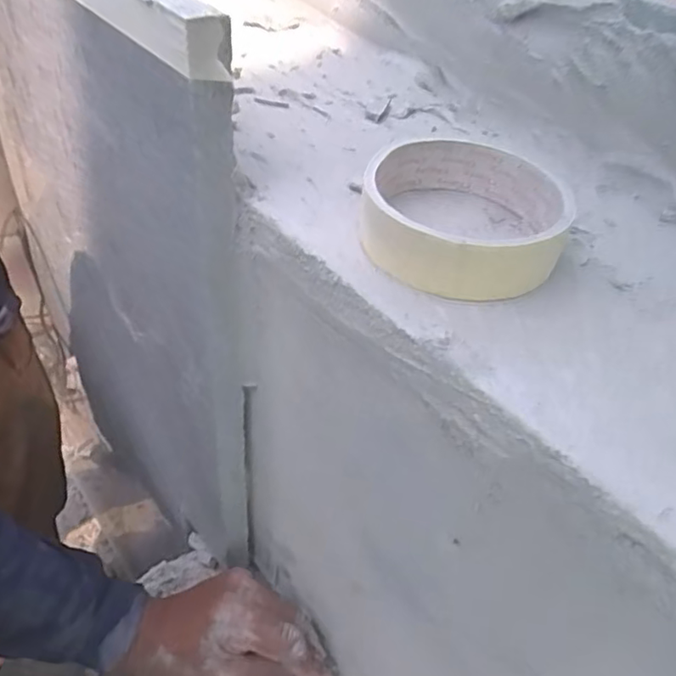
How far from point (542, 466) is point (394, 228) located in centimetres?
9.6

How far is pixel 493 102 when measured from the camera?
1.083 feet

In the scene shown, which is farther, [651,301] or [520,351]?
[651,301]

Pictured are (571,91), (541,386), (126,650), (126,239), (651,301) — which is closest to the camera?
(541,386)

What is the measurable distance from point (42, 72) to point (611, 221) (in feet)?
1.066

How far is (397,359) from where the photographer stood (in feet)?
0.704

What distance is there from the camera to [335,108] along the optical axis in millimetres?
335

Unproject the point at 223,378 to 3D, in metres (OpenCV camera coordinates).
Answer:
(-0.062, 0.022, 0.322)

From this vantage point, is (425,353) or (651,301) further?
(651,301)

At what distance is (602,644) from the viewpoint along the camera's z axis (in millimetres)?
189

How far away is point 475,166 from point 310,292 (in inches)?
3.72

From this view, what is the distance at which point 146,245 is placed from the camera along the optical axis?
32.5 centimetres

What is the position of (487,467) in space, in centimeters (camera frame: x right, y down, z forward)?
(5.0, 4.3, 19.8)

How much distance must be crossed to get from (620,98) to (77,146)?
0.297m

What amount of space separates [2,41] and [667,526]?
0.448m

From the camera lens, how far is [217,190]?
0.806 feet

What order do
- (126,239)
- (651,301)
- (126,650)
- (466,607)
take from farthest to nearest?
(126,650), (126,239), (466,607), (651,301)

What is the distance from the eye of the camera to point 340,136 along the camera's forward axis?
313 millimetres

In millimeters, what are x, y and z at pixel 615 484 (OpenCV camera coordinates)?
(77, 41, 164)

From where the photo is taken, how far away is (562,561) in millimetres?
188

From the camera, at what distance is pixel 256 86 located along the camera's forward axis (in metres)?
0.351

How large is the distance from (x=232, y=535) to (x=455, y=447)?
0.287 metres

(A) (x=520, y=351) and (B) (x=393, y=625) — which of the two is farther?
(B) (x=393, y=625)
